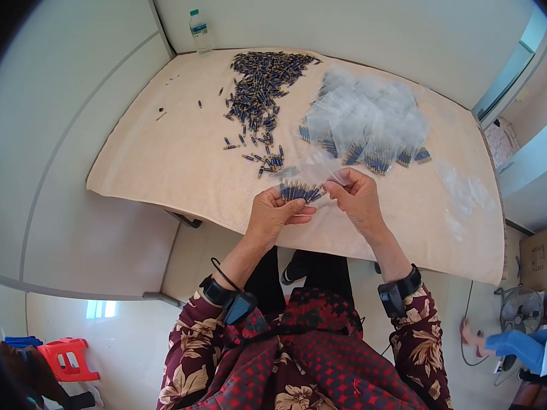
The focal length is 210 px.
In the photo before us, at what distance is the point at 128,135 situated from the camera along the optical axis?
0.54 metres

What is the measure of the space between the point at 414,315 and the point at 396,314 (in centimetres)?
3.9

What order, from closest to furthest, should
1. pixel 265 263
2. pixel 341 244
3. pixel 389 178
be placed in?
pixel 341 244, pixel 389 178, pixel 265 263

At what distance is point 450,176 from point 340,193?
38.6cm

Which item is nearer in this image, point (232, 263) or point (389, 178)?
point (232, 263)

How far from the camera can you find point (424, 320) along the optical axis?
25.2cm

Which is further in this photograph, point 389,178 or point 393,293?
point 389,178

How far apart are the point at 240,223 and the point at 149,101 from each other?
1.922ft

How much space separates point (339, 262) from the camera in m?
0.66

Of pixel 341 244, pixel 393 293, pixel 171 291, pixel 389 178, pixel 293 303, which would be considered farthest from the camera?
pixel 171 291

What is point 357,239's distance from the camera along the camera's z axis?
38.5 centimetres

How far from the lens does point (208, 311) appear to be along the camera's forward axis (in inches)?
12.20

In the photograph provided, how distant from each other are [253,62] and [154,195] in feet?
1.74

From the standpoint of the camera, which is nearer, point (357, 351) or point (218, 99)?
point (357, 351)

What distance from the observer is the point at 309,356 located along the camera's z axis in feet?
0.81

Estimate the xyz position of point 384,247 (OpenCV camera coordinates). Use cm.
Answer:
(17.1, 6.6, 28.9)

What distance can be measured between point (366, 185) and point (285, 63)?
0.52 meters

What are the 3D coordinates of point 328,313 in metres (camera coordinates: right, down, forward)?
(0.135, 0.277, 0.469)

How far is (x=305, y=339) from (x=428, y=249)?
325 mm

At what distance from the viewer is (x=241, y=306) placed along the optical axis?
0.999ft

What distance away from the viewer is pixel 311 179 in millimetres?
432

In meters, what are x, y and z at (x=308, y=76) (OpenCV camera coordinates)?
(0.106, -0.410, 0.572)

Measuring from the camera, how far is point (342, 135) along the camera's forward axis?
455mm
